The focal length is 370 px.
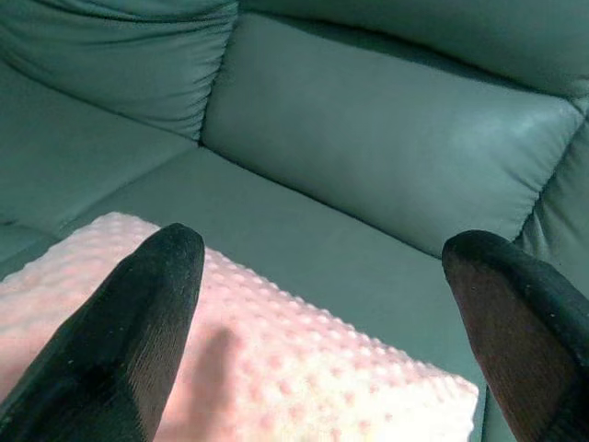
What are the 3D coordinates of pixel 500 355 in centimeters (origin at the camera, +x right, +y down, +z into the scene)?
(4.2, 2.8, 7.8)

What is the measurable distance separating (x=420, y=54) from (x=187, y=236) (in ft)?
1.772

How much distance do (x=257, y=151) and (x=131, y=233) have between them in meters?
0.287

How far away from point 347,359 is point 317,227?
277 millimetres

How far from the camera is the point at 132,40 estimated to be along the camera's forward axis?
24.66 inches

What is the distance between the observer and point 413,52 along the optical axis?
0.538m

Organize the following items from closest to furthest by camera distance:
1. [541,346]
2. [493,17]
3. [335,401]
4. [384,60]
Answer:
[541,346]
[335,401]
[493,17]
[384,60]

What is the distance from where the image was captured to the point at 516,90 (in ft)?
1.661

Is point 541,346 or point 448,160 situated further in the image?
point 448,160

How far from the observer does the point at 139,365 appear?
2.43 inches

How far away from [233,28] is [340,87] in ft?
0.763

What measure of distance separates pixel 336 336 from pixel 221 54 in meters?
0.540

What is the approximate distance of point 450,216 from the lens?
53.3cm

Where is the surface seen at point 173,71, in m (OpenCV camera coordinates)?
(-0.215, -0.253, 0.639)

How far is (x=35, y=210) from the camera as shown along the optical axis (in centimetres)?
48.8

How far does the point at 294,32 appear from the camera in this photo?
583 mm

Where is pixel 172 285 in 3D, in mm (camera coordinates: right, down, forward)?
(-26, 14, 77)

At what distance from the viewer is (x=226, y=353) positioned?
0.245 meters

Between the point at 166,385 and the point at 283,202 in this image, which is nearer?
the point at 166,385

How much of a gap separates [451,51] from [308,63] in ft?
0.665

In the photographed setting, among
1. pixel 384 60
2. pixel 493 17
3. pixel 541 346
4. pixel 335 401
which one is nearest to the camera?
pixel 541 346

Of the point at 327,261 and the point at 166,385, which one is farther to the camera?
the point at 327,261

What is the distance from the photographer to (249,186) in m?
0.592
